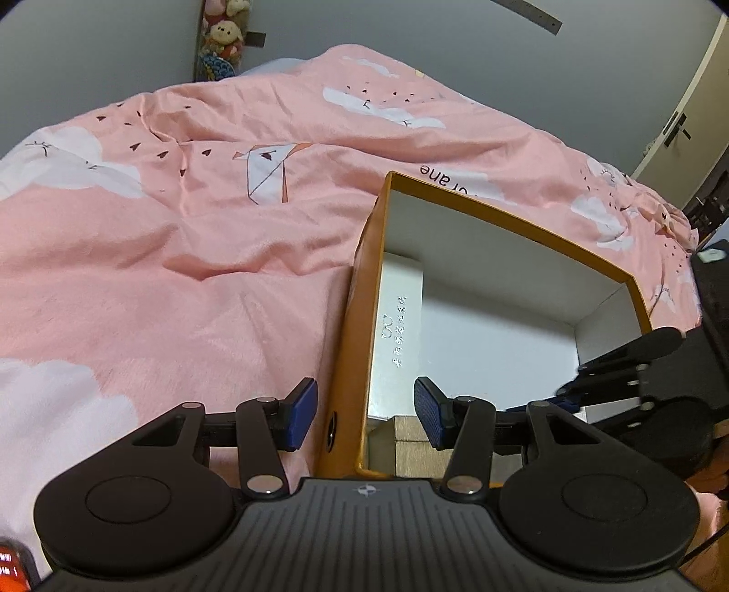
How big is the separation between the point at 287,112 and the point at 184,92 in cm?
16.7

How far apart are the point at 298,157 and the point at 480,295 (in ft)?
0.835

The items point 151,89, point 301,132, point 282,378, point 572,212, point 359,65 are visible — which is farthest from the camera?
point 151,89

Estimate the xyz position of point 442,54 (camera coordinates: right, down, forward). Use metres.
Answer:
(0.400, -1.317, 1.397)

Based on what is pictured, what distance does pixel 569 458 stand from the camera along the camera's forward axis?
0.060 metres

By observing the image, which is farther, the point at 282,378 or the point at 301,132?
the point at 301,132

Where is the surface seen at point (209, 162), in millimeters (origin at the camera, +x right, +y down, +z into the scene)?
(-180, -163, 337)

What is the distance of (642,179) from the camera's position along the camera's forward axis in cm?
142.0

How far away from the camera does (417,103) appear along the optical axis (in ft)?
1.980

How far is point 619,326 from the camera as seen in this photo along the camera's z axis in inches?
11.97

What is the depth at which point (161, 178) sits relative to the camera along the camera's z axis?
29.4 centimetres

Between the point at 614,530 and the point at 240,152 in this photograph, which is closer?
the point at 614,530

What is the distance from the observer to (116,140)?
0.897 feet

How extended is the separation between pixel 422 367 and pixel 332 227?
161mm

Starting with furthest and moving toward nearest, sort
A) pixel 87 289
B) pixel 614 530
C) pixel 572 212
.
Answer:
1. pixel 572 212
2. pixel 87 289
3. pixel 614 530

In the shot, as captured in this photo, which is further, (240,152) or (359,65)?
(359,65)

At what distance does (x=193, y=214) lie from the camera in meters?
0.301

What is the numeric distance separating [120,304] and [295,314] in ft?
0.431

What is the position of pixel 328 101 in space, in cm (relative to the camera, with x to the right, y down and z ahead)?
(-6.0, -32.8, 47.6)

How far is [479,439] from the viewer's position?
0.082m

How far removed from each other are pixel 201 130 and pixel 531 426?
0.450 metres

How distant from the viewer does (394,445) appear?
0.199 m

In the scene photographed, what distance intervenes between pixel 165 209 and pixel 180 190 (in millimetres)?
110
